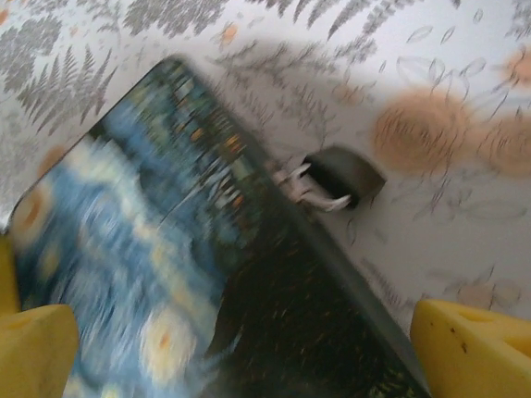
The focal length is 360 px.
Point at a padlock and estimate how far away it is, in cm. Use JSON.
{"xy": [340, 178], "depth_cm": 16.3}
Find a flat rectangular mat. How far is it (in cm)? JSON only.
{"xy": [172, 238], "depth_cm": 13.1}
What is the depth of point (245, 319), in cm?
10.9
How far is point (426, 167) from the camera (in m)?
0.168
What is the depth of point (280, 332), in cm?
10.3
